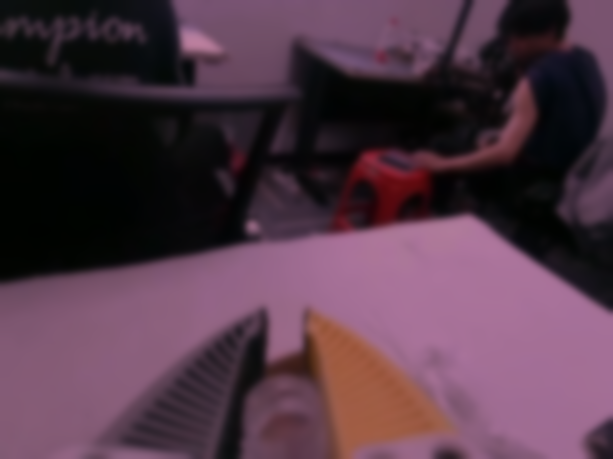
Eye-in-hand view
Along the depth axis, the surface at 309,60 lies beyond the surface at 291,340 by 1.73 m.
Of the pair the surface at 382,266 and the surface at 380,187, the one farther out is the surface at 380,187.
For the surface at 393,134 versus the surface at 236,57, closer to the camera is the surface at 236,57.
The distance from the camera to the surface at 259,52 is 2.04 m.
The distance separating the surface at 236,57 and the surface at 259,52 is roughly 0.11 m.
